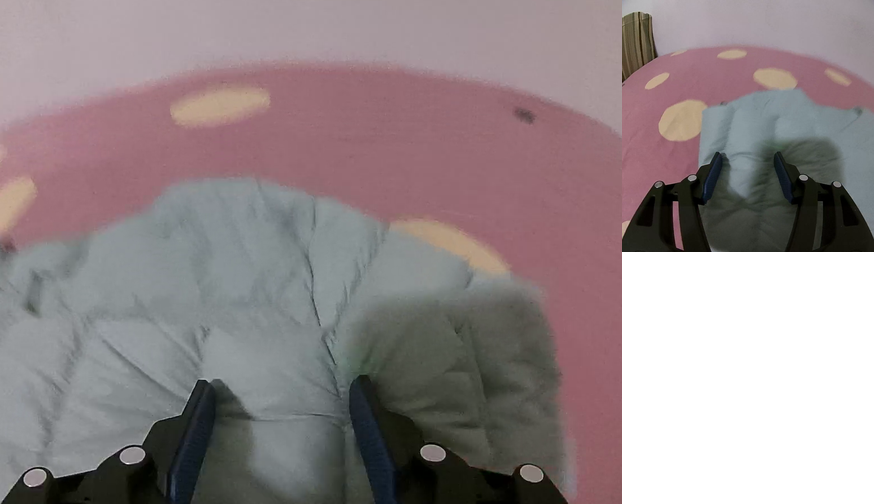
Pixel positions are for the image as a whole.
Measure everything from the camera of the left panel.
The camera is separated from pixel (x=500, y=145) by 319 millimetres.
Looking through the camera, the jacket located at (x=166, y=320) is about 141 millimetres away.
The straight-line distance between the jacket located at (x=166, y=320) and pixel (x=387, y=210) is 153 millimetres.
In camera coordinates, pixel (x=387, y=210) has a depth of 227 millimetres.
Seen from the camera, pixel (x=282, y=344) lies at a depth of 132 millimetres.
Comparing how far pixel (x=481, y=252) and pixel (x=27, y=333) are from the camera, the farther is pixel (x=481, y=252).
